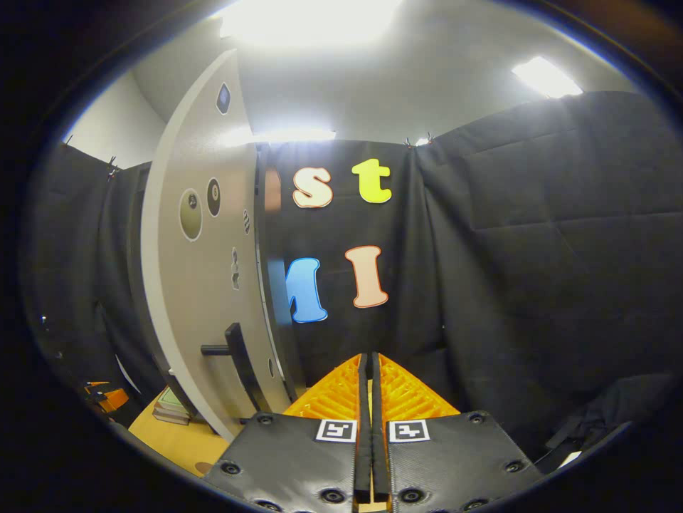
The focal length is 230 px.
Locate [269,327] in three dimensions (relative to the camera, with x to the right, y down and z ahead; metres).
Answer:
(-0.151, 0.163, 0.433)

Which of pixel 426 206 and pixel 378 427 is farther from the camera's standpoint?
pixel 426 206

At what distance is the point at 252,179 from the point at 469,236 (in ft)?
2.63

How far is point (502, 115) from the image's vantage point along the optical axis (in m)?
0.67

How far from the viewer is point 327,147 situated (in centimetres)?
111.7

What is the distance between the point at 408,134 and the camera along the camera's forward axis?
131.2cm

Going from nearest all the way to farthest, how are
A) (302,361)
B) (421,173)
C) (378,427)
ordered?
1. (378,427)
2. (302,361)
3. (421,173)

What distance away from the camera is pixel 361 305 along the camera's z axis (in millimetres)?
982

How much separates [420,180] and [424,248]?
446mm

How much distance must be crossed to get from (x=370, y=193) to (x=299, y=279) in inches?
23.59

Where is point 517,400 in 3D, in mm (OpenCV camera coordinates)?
(623, 608, 473)

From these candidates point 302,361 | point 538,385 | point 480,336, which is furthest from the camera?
point 302,361

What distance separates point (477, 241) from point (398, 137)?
1.03 meters

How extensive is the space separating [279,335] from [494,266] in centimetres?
74.4

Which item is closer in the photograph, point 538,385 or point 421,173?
point 538,385

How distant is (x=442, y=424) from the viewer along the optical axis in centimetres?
5.4

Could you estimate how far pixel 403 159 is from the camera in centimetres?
119.6

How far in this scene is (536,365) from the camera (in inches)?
18.38

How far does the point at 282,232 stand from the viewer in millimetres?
976

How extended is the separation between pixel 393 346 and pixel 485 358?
1.436ft

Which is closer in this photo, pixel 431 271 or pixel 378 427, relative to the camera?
pixel 378 427

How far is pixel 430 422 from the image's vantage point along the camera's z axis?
0.06 meters

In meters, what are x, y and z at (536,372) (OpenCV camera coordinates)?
(0.650, 0.455, 0.454)
